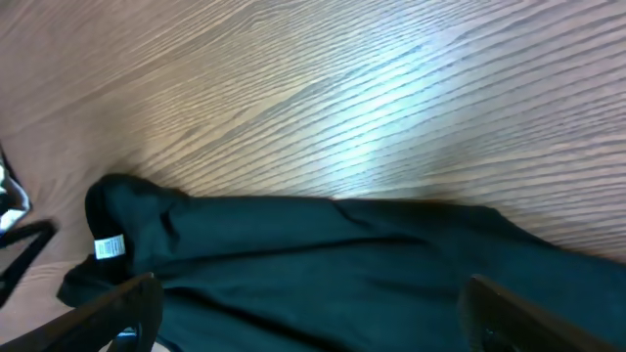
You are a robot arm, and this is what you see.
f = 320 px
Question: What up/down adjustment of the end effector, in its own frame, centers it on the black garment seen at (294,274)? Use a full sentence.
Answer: The gripper's vertical error to the black garment seen at (294,274), expressed in its own frame, is 184 mm down.

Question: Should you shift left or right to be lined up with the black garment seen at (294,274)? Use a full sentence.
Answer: Relative to the gripper, the black garment seen at (294,274) is on the left.

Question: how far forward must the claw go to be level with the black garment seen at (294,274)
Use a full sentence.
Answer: Along the gripper's pointing direction, the black garment seen at (294,274) lies ahead of the fingertips by 211 mm.

